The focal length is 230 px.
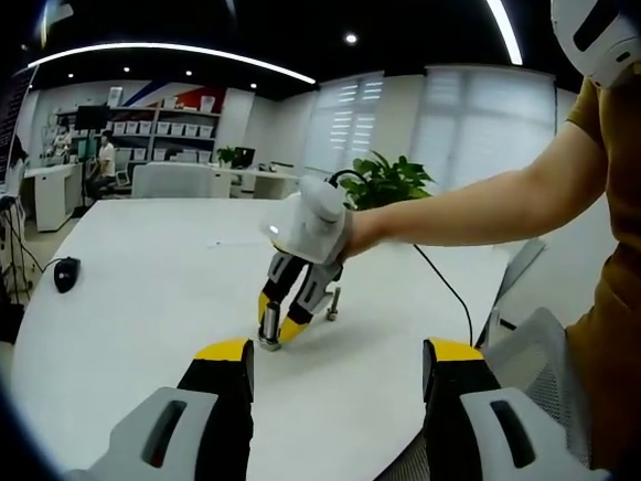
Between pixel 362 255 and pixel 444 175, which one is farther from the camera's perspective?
pixel 444 175

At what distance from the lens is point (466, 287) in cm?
63.9

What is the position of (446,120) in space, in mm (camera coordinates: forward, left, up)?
(2059, -1372, 1329)

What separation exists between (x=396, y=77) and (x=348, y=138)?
1190 millimetres

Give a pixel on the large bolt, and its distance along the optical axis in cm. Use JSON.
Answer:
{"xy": [267, 330], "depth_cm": 28.0}

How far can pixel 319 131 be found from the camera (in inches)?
147.34

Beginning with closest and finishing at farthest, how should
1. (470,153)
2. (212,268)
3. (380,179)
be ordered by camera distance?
(212,268) → (380,179) → (470,153)

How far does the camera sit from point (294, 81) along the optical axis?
3918 mm

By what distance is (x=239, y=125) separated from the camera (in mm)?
4215

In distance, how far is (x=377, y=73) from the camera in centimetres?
275.7

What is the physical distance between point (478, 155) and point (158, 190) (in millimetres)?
2741

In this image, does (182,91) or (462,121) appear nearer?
(462,121)

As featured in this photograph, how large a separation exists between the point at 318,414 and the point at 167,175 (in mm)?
1544

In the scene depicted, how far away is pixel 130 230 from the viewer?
515 mm

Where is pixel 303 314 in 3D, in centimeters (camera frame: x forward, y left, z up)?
(26.9, 2.0, -8.9)

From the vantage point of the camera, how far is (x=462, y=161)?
197.2 cm

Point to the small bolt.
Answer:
(333, 302)

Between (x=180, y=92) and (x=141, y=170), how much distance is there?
11.353 ft

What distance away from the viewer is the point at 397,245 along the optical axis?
3.141 ft
